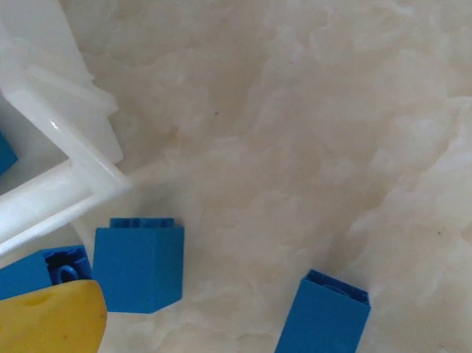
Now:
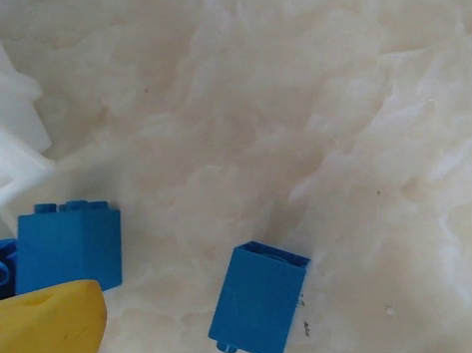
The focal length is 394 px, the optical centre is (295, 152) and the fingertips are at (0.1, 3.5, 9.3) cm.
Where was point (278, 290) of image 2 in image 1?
[343, 324]
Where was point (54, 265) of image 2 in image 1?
[127, 279]
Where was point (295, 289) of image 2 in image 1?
[360, 324]
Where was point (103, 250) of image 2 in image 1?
[169, 266]
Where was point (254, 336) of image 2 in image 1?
out of view
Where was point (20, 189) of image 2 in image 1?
[97, 202]
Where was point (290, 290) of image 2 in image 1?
[355, 325]
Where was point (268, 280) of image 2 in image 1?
[333, 313]
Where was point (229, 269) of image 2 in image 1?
[296, 298]
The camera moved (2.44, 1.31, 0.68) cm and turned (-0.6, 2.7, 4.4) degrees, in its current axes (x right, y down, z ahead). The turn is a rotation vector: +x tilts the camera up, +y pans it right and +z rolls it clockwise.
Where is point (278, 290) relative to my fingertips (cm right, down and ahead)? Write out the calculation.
Same point in image 1: (343, 324)
Lens distortion: small
Corrected for the turn = (343, 324) rotated by (0.6, -2.7, -4.4) degrees = (337, 315)
Disparity in x = 337 - 278 = 59 px
Pixels from centre = 337 - 295 = 42 px
Depth = (focal length * move right - pixels from centre * move ahead) / disparity = (394 * 2.44 - 42 * 0.68) / 59 = (961.36 - 28.56) / 59 = 932.8 / 59 = 15.8 cm
Right of the camera = (x - centre x) * depth / focal length = (278 - 295) * 15.8 / 394 = -0.7 cm
Down from the camera = (y - centre y) * depth / focal length = (290 - 152) * 15.8 / 394 = 5.5 cm
From the fingertips = (right, down, depth) - fingertips = (-0.7, 5.5, 15.8) - (0.1, 3.5, 9.3) = (-0.8, 2.0, 6.5) cm
Between the fingers? no
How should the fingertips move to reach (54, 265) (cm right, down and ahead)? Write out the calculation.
Same point in image 1: (127, 279)
Lens distortion: small
Corrected for the turn = (127, 279) rotated by (0.6, -2.7, -4.4) degrees = (116, 291)
Disparity in x = 116 - 54 = 62 px
Pixels from centre = 116 - 295 = -179 px
Depth = (focal length * move right - pixels from centre * move ahead) / disparity = (394 * 2.44 - (-179) * 0.68) / 62 = (961.36 - (-121.72)) / 62 = 1083.08 / 62 = 17.5 cm
Right of the camera ≈ -10.9 cm
Down from the camera ≈ 5.1 cm
From the fingertips = (right, down, depth) - fingertips = (-10.9, 5.1, 17.5) - (0.1, 3.5, 9.3) = (-11.0, 1.6, 8.2) cm
Between the fingers? no
